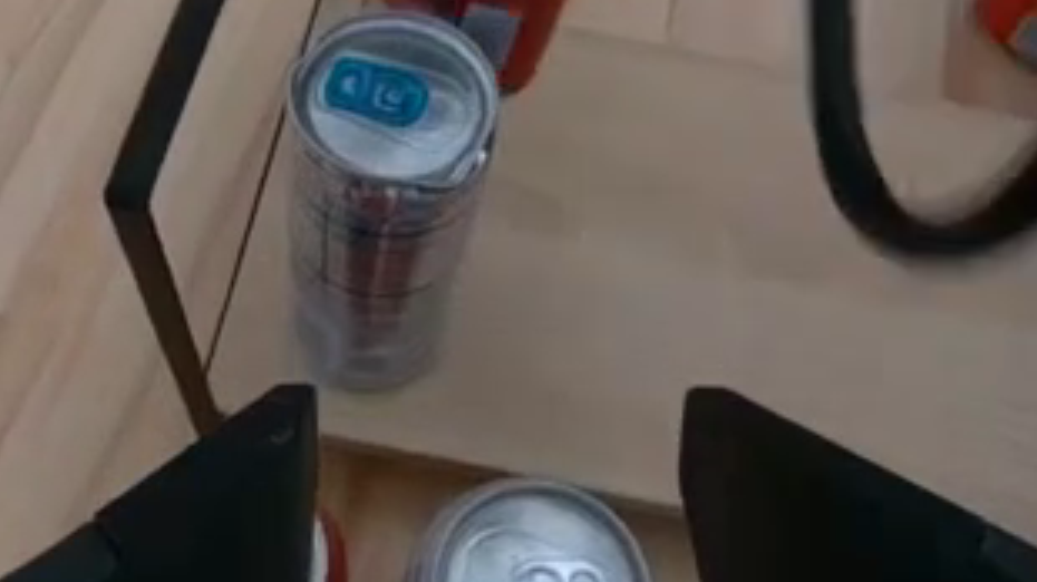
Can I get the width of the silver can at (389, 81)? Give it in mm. 47 millimeters
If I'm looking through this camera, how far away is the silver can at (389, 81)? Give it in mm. 269 millimeters
